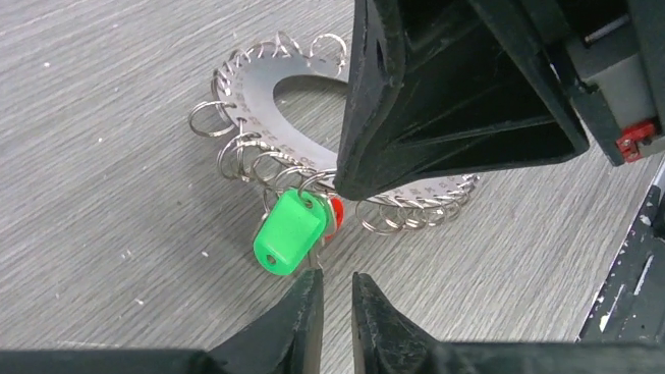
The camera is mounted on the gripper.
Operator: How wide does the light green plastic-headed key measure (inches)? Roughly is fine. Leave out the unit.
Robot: 1
